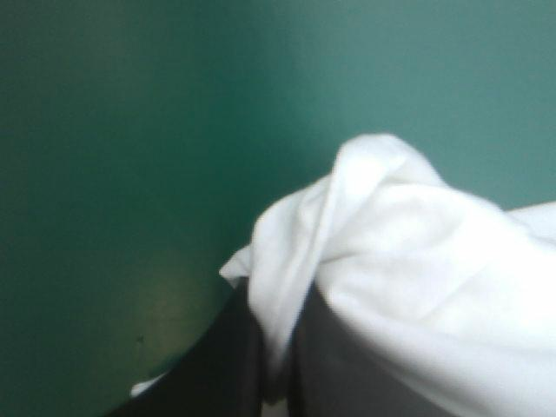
whats closer to the camera point [76, 307] or point [514, 151]
Return JSON.
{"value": "point [514, 151]"}

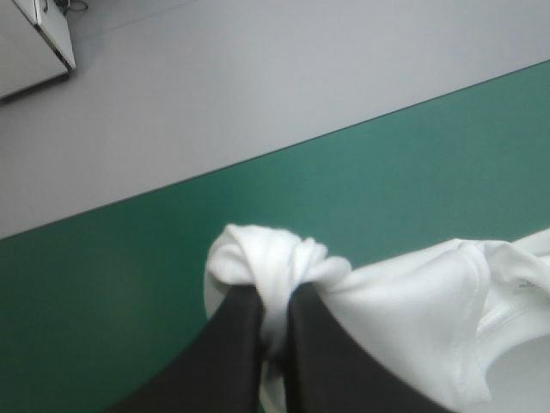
whats closer to the camera point [141, 112] or point [88, 371]
Return JSON.
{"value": "point [88, 371]"}

